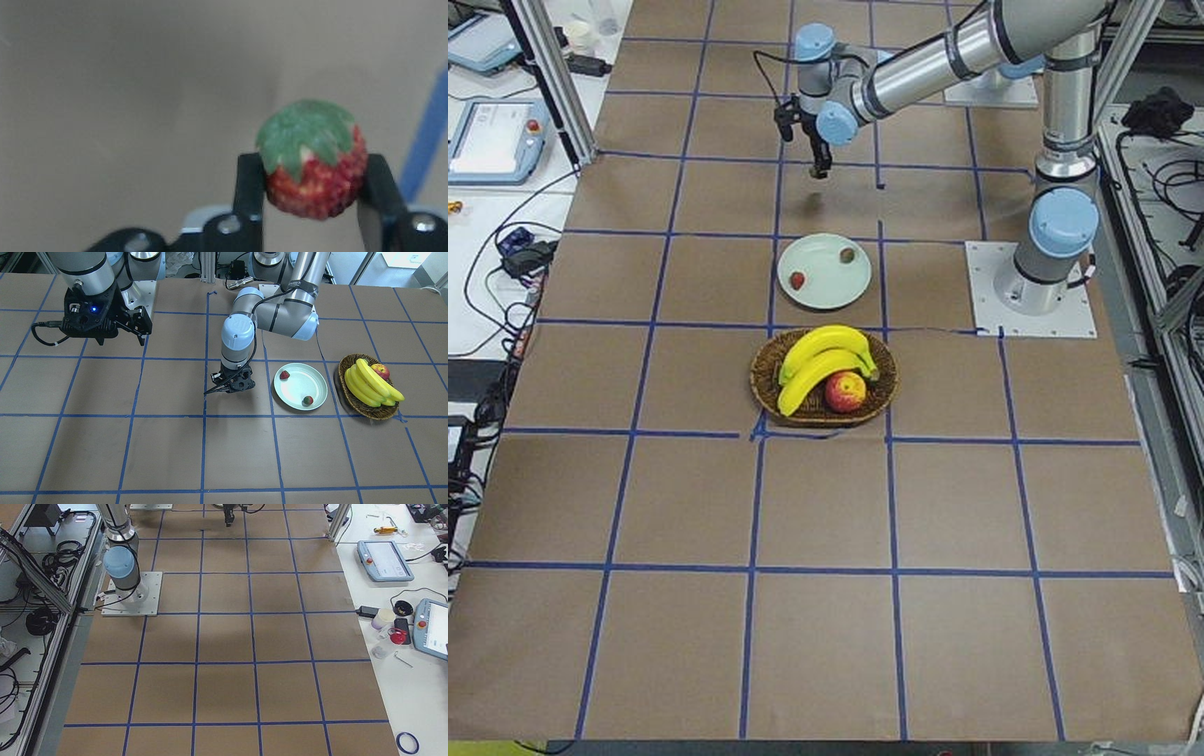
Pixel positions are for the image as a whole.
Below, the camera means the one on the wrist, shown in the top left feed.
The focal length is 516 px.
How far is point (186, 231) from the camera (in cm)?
11.3
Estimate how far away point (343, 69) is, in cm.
17.2
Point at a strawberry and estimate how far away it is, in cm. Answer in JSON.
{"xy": [311, 172], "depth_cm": 13.7}
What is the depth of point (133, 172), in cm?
18.4
